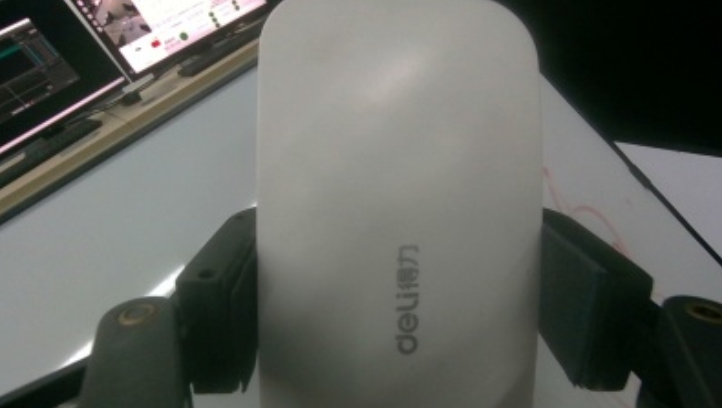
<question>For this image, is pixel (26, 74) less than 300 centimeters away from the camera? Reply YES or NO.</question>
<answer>YES.</answer>
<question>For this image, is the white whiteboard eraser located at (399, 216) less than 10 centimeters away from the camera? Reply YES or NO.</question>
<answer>YES.</answer>
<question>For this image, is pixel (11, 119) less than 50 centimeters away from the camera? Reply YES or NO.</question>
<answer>NO.</answer>
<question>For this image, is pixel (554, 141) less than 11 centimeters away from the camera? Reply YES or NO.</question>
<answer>NO.</answer>
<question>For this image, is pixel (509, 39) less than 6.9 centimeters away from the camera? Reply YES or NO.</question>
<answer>NO.</answer>
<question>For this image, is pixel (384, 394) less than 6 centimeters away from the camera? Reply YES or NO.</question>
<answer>NO.</answer>
